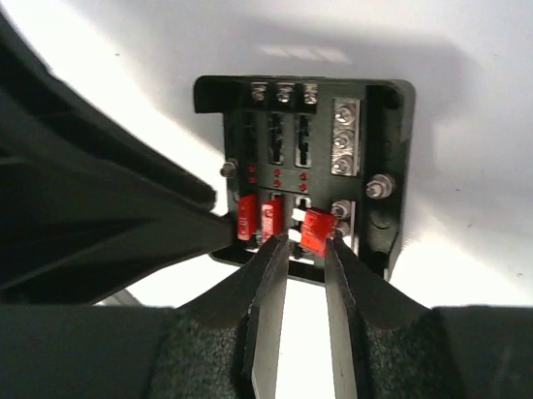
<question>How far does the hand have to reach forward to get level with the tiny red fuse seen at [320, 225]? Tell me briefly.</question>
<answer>Roughly 1.2cm ahead of the tips.</answer>
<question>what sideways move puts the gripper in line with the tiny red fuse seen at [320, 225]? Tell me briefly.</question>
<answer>Probably 0.9cm right.</answer>
